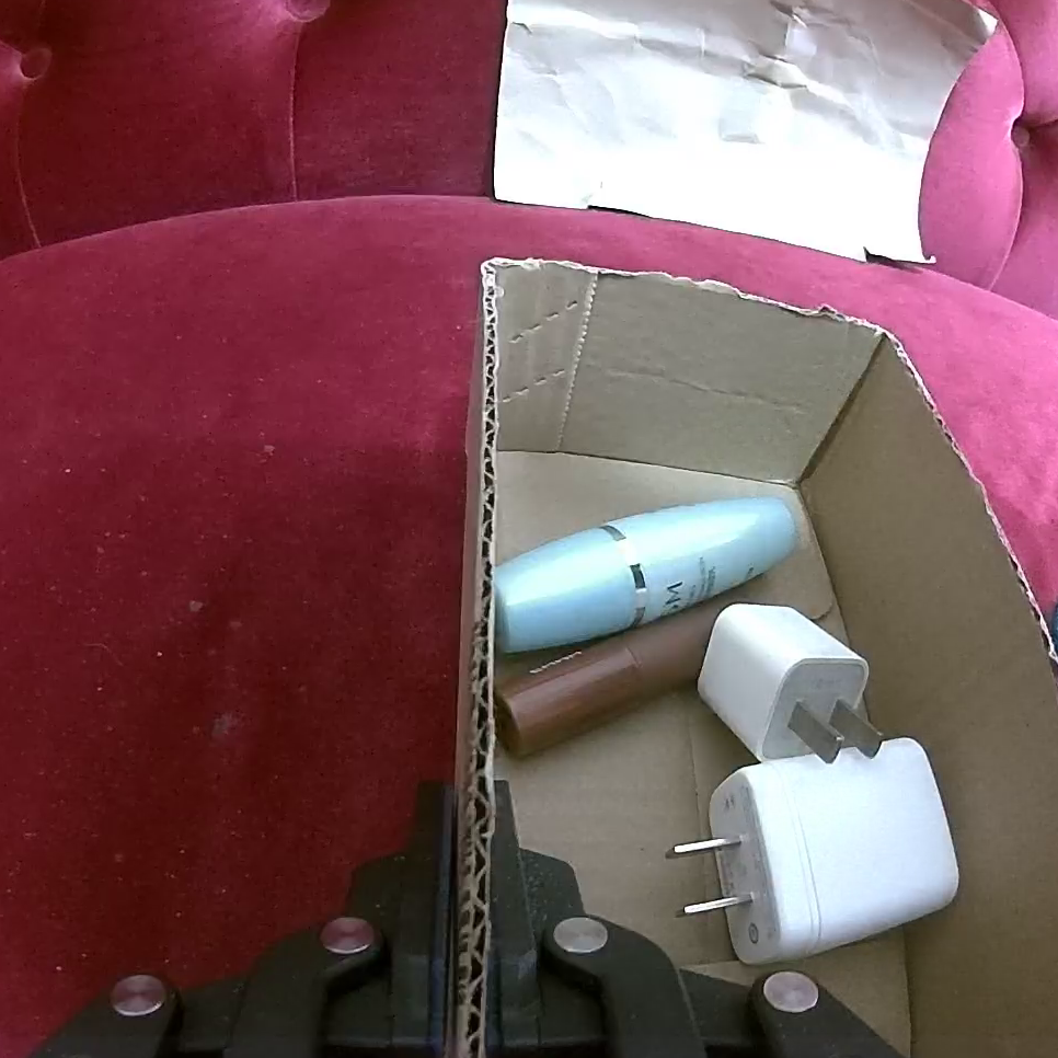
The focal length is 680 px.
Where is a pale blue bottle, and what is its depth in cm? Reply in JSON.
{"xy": [634, 570], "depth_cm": 14.9}
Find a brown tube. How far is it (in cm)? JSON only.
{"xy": [550, 703], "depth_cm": 14.4}
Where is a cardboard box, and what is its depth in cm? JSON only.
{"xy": [622, 392], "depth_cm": 17.9}
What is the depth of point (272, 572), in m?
0.181
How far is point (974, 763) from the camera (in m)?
0.116
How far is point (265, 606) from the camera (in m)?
0.175
